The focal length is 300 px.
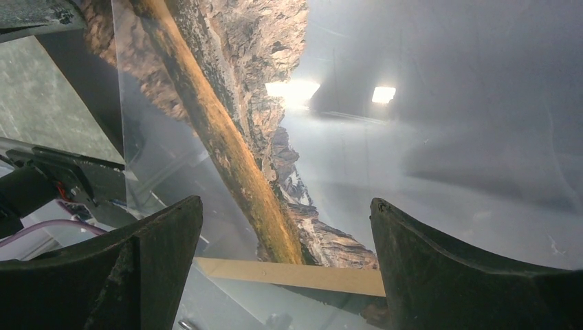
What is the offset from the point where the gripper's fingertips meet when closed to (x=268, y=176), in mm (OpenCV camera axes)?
(-15, -9, 69)

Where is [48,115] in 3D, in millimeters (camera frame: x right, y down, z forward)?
(-303, -59, 360)

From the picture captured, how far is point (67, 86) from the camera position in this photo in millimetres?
303

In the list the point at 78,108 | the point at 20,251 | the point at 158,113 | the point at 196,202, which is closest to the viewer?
the point at 196,202

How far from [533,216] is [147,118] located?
0.28 m

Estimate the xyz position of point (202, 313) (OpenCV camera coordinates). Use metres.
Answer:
(-0.161, 0.256, 0.505)

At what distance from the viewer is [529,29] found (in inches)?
4.35

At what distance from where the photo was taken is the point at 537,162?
131 millimetres

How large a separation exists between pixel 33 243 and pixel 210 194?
2.201ft

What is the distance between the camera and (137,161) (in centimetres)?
30.4

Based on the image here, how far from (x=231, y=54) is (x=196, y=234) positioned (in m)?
0.11

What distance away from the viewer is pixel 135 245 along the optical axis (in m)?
0.09

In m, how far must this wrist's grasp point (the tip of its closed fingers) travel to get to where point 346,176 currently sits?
0.05

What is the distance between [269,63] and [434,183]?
11.3 cm

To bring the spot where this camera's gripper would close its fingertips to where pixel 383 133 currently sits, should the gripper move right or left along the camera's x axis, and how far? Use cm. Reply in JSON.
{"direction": "right", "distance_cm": 5.2}

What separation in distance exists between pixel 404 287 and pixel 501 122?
86 mm

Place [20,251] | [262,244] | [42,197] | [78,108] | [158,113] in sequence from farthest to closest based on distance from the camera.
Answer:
[20,251] > [42,197] > [78,108] > [262,244] > [158,113]

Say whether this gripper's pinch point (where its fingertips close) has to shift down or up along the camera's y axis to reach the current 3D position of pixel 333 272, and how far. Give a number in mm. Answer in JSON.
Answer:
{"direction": "down", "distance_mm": 68}

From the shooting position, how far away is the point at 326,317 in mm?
313

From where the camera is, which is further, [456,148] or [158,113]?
[158,113]

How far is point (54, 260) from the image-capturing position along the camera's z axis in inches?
2.64

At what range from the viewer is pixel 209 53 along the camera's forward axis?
0.19 metres

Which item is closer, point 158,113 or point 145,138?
point 158,113

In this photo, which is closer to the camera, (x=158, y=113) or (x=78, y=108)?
(x=158, y=113)

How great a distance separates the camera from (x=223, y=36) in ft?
0.58

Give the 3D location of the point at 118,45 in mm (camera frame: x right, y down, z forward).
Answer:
(-135, -90, 224)

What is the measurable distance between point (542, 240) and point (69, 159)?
495mm
